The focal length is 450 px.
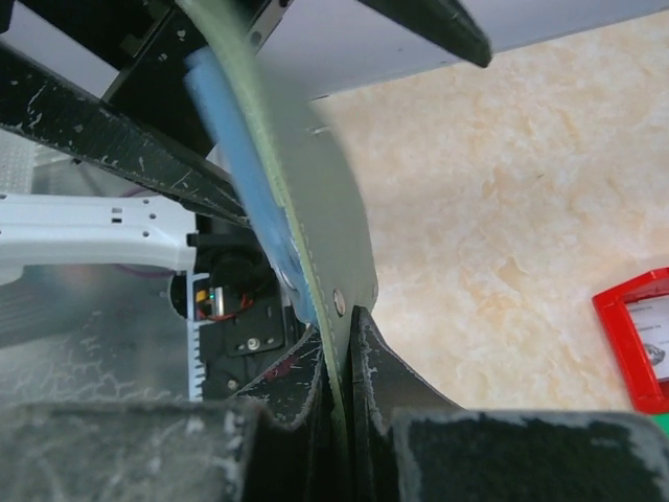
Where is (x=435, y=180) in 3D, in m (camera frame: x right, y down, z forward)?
(0.129, -0.090, 0.571)

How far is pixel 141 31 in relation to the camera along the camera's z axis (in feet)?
0.52

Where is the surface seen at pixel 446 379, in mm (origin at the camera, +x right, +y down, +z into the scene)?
(120, 136, 474)

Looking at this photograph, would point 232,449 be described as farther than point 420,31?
No

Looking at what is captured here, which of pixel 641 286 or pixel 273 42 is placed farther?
pixel 273 42

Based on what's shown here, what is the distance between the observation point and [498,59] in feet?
2.06

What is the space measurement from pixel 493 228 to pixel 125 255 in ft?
1.30

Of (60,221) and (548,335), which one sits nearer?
(60,221)

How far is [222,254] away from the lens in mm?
446

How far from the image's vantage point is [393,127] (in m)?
0.62

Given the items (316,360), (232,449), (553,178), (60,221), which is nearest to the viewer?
(232,449)

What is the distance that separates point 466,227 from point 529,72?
0.25 meters

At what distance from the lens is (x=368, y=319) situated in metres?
0.13

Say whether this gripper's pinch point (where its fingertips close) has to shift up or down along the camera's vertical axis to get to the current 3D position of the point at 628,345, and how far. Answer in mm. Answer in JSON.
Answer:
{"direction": "down", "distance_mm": 69}

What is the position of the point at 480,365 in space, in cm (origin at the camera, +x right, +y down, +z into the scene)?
(15.6, 12.2, 47.2)

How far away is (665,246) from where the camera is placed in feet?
1.58

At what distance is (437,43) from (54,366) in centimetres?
59.6

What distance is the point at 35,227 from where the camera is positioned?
1.266 feet

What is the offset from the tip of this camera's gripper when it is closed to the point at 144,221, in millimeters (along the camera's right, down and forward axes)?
(-176, -49, 272)

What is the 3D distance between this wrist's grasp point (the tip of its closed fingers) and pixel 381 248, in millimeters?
404

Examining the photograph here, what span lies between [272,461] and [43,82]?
127mm

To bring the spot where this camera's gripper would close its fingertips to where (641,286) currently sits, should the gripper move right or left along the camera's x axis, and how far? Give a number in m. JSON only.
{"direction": "right", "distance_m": 0.286}

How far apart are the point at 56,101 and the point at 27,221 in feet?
1.03

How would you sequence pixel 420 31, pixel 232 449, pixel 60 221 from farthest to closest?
pixel 60 221 > pixel 420 31 > pixel 232 449

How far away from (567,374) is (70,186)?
27.87 inches

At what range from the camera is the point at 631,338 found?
413 millimetres

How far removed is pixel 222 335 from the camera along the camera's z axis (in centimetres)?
53.5
